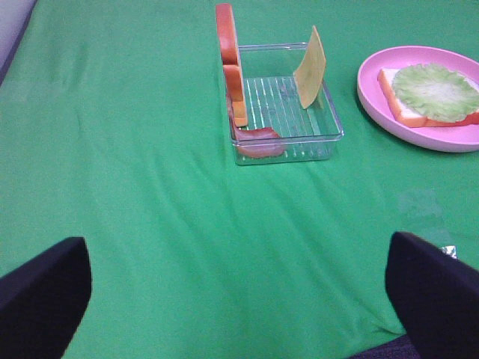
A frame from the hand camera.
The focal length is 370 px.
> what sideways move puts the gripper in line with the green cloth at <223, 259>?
Around 1.2 cm to the left.
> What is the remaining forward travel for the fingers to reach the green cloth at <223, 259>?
Around 21.8 cm forward.
